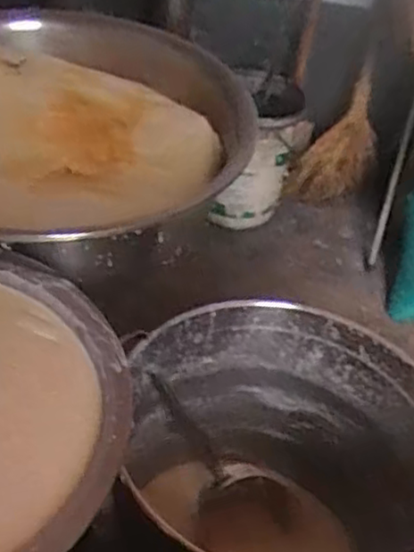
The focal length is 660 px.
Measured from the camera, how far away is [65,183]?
115.5 cm

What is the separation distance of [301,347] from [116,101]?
540 mm

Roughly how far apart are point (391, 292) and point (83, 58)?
1.032 m

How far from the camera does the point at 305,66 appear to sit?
222.0 centimetres

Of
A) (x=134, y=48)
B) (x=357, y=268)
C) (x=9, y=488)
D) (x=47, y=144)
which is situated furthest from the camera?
(x=357, y=268)

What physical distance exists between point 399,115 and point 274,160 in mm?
399

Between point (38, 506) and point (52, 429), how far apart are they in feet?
0.336

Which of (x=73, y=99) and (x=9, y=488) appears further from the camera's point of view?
(x=73, y=99)

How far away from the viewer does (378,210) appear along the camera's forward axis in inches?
83.12

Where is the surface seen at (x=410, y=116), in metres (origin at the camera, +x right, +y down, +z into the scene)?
(0.561, -0.426, 2.074)

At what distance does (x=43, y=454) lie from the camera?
688mm

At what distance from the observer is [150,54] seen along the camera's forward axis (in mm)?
1372

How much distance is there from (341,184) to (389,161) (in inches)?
5.95

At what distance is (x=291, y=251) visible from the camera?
2073 mm

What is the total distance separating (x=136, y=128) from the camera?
4.059ft

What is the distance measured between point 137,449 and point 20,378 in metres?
0.534

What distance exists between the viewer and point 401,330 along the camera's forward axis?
6.236ft

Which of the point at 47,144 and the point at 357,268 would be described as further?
the point at 357,268

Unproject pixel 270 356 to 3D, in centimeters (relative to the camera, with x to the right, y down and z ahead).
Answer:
(11.3, 15.1, 122.1)

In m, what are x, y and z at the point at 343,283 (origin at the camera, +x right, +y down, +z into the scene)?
(0.385, 0.034, 1.991)

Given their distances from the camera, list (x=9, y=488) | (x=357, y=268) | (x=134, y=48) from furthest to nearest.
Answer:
1. (x=357, y=268)
2. (x=134, y=48)
3. (x=9, y=488)

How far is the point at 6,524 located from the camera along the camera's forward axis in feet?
2.009
